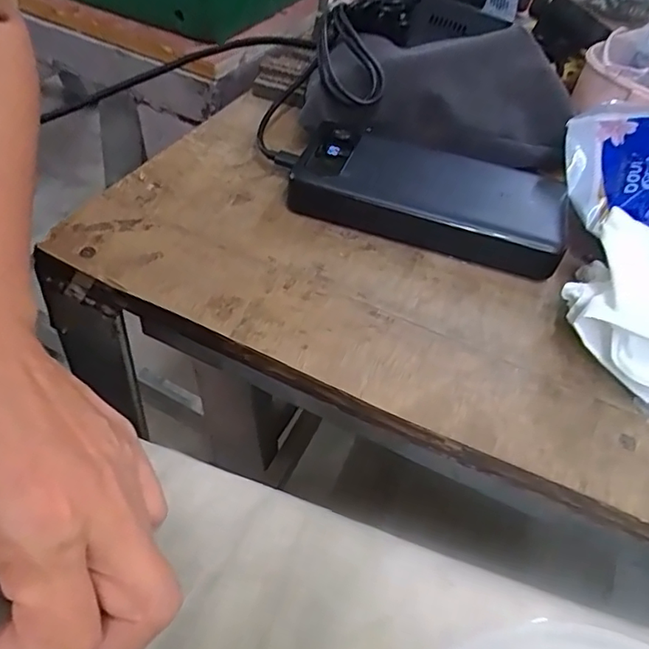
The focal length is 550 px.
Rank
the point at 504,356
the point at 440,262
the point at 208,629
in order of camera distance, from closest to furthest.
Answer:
1. the point at 208,629
2. the point at 504,356
3. the point at 440,262

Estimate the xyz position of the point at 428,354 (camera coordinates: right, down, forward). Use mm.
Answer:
(49, 14, 260)

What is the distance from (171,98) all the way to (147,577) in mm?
508

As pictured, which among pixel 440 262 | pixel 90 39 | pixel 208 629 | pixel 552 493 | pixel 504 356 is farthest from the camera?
pixel 90 39

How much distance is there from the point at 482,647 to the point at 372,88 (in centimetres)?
29.0

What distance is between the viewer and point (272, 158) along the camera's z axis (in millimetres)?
338

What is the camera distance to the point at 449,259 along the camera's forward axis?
0.31 metres

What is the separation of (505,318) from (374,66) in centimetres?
17.4

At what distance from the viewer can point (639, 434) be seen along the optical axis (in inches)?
9.61

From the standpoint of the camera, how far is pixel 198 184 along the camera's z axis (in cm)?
32.8

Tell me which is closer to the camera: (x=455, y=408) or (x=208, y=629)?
(x=208, y=629)

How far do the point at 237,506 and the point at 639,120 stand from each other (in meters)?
0.29

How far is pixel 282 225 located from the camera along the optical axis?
0.31 m

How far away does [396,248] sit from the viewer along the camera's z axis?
0.31 m

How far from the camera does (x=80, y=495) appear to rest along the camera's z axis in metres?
0.16

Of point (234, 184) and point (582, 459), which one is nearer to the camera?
point (582, 459)

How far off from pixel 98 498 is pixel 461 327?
18.1 centimetres

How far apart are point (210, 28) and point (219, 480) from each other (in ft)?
1.52

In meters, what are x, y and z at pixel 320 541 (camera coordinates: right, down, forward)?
(-0.002, 0.090, 0.227)

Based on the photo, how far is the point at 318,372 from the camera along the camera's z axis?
0.804ft

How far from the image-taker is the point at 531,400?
0.821 feet

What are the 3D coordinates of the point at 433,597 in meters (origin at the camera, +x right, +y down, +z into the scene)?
(0.042, 0.105, 0.213)

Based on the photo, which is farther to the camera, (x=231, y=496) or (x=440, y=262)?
(x=440, y=262)
